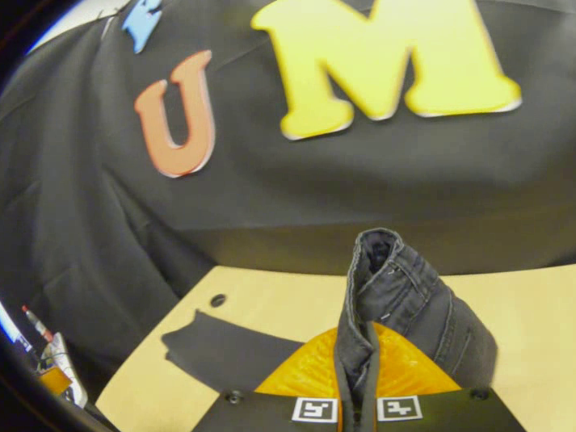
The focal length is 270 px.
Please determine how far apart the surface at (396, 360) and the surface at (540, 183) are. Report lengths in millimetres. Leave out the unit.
393
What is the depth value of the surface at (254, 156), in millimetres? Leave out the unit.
492
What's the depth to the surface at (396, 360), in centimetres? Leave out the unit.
8.7
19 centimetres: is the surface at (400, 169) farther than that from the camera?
yes
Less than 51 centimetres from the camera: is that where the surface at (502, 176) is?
yes
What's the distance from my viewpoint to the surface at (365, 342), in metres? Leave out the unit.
0.099
